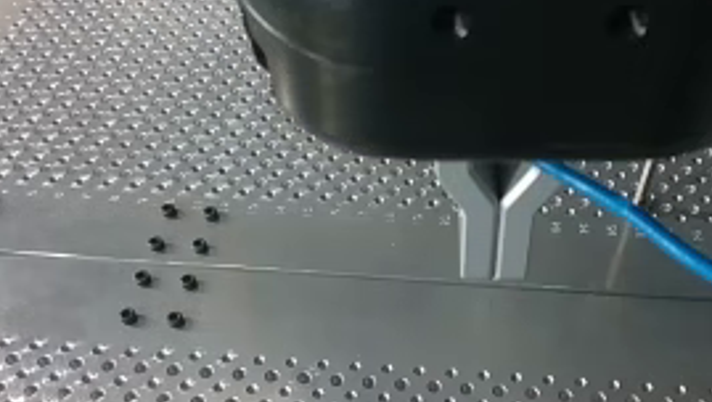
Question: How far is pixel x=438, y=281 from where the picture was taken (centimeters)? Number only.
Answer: 53.8

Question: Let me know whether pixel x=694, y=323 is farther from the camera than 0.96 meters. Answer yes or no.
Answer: No

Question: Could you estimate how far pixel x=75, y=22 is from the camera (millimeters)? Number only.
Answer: 749

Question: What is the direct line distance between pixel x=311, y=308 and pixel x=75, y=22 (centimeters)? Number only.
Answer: 38.5

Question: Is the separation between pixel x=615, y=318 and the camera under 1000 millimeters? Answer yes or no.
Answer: Yes

